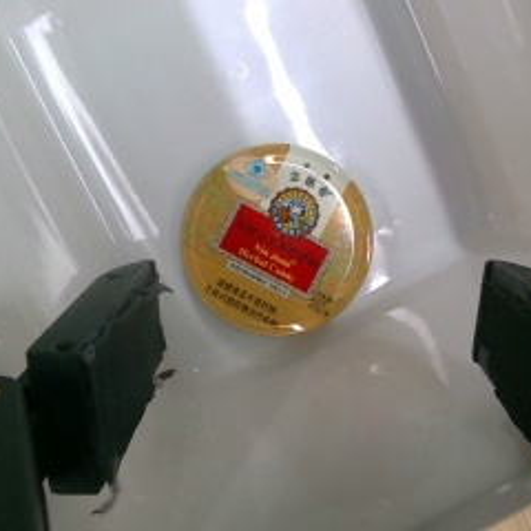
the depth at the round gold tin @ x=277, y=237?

17.4 cm

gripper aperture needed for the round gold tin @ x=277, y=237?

6.8 cm

